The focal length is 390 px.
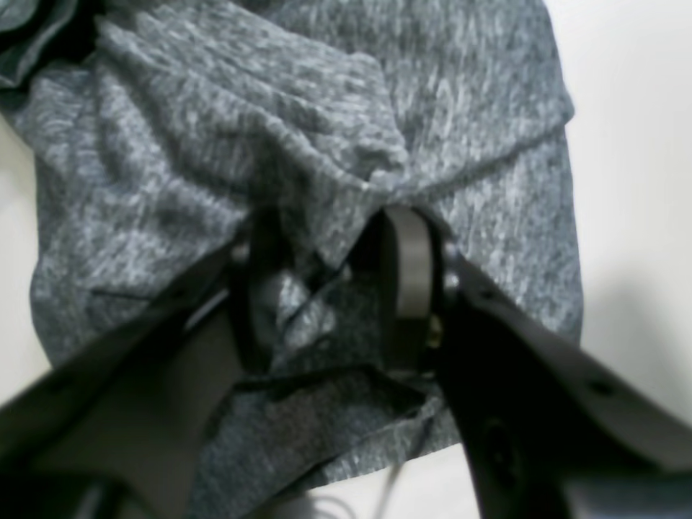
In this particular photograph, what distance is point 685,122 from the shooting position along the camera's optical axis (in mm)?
155

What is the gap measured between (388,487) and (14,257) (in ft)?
0.594

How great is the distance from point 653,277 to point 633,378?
0.041 meters

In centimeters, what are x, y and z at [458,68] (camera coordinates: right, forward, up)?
(3.4, 11.8, 5.7)

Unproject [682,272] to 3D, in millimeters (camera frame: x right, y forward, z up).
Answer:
(135, 157, -5)

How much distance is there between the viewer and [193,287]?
0.273ft

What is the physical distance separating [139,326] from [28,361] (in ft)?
0.440

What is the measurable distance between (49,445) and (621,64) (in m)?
0.208

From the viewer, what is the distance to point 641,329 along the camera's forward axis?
0.157 m

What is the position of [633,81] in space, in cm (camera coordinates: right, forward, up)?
(11.4, 15.6, 7.1)

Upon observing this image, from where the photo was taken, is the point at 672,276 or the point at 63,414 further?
the point at 672,276

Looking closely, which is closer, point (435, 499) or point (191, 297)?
point (191, 297)

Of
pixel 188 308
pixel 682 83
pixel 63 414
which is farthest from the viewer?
pixel 682 83

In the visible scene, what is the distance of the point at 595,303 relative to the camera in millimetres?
156

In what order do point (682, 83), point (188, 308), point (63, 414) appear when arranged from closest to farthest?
1. point (63, 414)
2. point (188, 308)
3. point (682, 83)

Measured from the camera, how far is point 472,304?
0.079m

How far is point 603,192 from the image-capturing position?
15.7 cm

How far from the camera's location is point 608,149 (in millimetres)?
157

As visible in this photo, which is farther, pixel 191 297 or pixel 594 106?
pixel 594 106

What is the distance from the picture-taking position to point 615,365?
6.21 inches

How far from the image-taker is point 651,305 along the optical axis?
0.516ft

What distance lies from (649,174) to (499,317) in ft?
0.430
